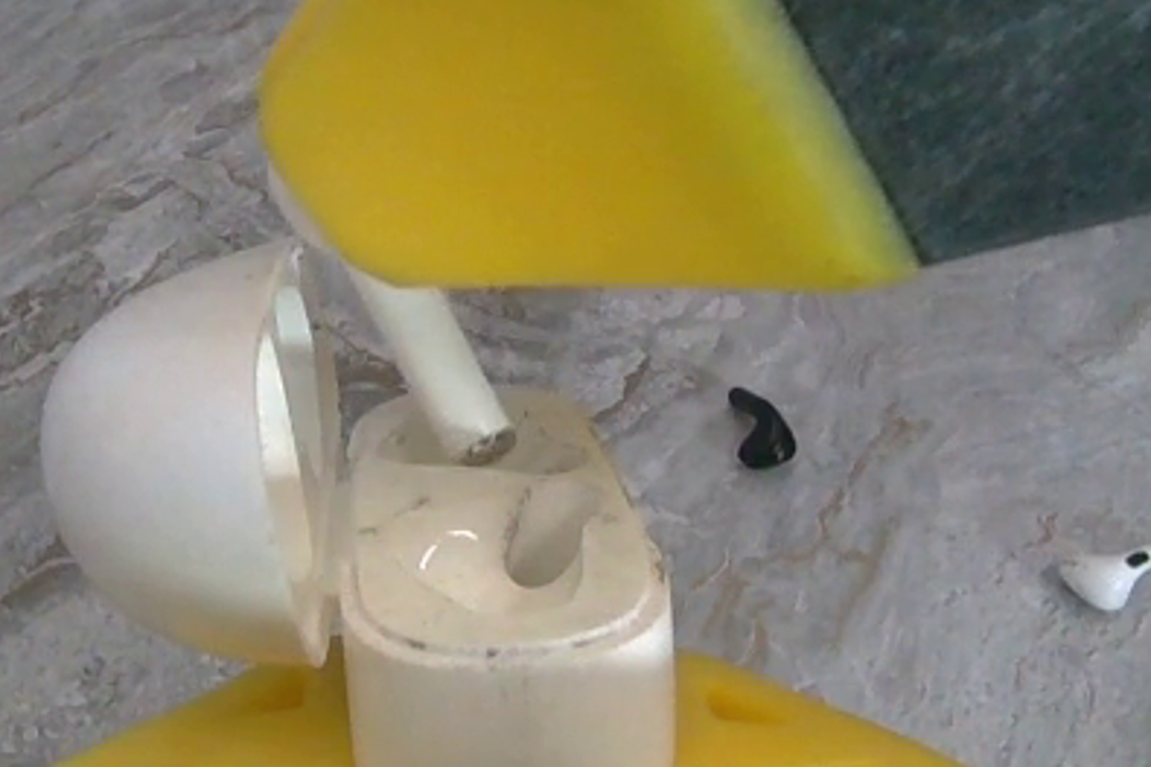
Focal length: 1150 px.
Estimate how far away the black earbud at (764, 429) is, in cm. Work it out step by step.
Physical size ≈ 2.2 cm
Opposite edges: (759, 396), (770, 468)
Apparent size = sqrt((770 - 759)^2 + (468 - 396)^2) = 73 px
Depth = focal length * physical size / apparent size = 1150 * 2.2 / 73 = 34.7 cm
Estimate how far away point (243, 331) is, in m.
0.067
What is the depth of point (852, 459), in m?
0.332
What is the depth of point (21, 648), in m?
0.305
